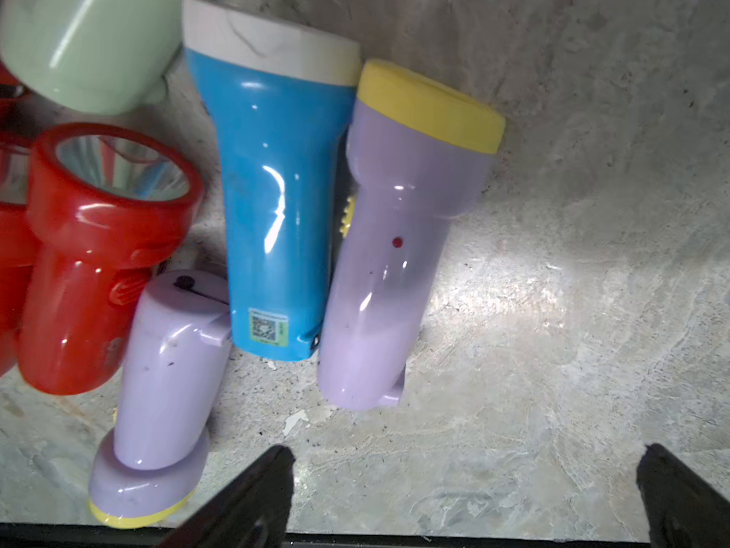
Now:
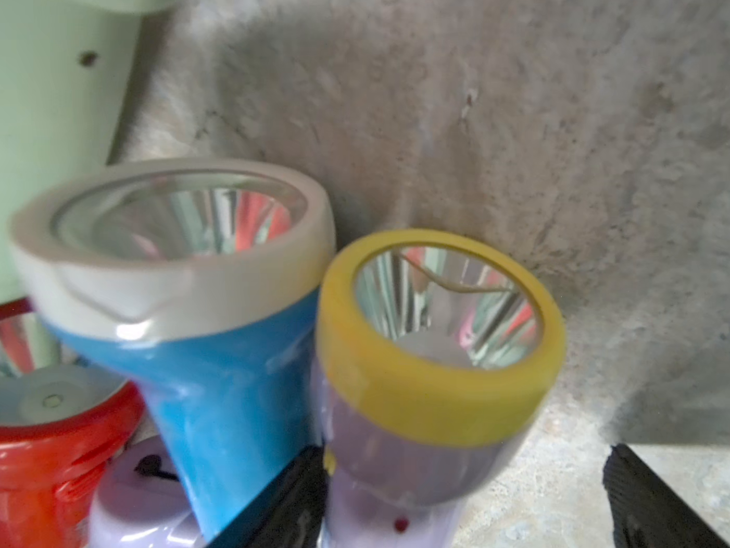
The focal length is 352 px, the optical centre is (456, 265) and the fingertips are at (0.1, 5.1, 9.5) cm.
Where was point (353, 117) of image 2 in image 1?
[376, 0]
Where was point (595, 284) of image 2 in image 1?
[530, 126]
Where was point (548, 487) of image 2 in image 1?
[498, 303]
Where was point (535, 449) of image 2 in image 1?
[489, 267]
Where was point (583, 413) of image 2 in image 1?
[523, 232]
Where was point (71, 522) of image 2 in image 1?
[108, 336]
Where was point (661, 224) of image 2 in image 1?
[568, 82]
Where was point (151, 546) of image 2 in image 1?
[188, 336]
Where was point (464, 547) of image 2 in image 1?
[433, 370]
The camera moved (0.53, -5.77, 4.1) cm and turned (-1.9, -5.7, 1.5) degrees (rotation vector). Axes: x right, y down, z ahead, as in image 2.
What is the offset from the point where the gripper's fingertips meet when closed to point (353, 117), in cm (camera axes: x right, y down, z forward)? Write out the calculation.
Match in image 1: (376, 0)
Lens distortion: small, but non-square pixels can throw off triangulation
Estimated depth ≈ 7.9 cm
Right of the camera ≈ -2.3 cm
Down from the camera ≈ -3.1 cm
From the fingertips = (right, down, depth) − fingertips = (-2.3, -3.1, 7.9) − (0.1, 5.1, 9.5) = (-2.4, -8.2, -1.6) cm
Between the fingers? no
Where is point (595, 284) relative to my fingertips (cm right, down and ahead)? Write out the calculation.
Match in image 1: (530, 126)
Lens distortion: small, but non-square pixels can throw off triangulation
Estimated depth ≈ 8.5 cm
Right of the camera = (x − centre x) × depth ÷ focal length = (595 − 456) × 8.5 ÷ 352 = 3.4 cm
Down from the camera = (y − centre y) × depth ÷ focal length = (284 − 265) × 8.5 ÷ 352 = 0.5 cm
From the fingertips = (right, down, depth) − fingertips = (3.4, 0.5, 8.5) − (0.1, 5.1, 9.5) = (3.3, -4.6, -1.0) cm
Between the fingers? no
